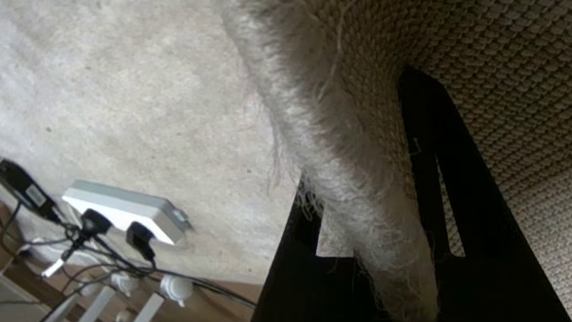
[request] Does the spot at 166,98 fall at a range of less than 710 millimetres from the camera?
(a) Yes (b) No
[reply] (a)
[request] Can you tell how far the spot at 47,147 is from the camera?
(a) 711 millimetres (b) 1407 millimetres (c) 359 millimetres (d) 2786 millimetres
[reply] (a)
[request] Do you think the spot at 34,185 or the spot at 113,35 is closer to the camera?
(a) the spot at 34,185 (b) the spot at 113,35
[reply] (b)
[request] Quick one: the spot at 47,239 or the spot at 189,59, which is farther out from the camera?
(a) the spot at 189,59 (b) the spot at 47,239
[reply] (b)
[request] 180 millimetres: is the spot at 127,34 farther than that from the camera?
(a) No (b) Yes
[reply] (b)
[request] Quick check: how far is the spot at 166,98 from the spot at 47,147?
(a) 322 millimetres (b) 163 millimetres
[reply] (a)
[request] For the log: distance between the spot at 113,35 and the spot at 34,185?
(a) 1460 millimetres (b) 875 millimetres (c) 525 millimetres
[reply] (c)
